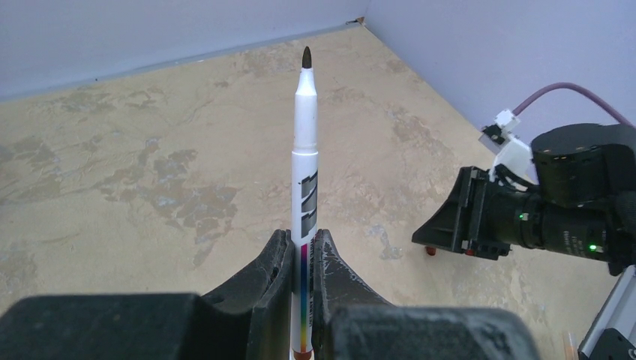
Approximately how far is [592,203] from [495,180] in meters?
0.10

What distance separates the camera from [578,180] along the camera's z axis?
26.0cm

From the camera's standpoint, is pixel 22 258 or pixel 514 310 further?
pixel 514 310

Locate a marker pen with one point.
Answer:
(304, 142)

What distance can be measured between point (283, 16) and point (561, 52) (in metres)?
0.51

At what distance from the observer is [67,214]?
1.213 ft

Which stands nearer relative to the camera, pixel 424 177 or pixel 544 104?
pixel 424 177

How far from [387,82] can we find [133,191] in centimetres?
50.4

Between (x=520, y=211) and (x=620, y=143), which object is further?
(x=520, y=211)

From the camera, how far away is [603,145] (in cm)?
24.5

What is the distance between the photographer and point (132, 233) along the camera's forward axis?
37.6cm

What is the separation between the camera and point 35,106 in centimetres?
43.8

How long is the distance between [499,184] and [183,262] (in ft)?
1.22

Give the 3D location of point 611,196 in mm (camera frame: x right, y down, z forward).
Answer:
(234, 11, 258)

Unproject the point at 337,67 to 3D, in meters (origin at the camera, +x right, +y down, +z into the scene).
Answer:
(0.031, -0.235, 0.653)

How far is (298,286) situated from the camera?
0.12m

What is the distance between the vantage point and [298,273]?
0.12m

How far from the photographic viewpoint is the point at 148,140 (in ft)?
1.48
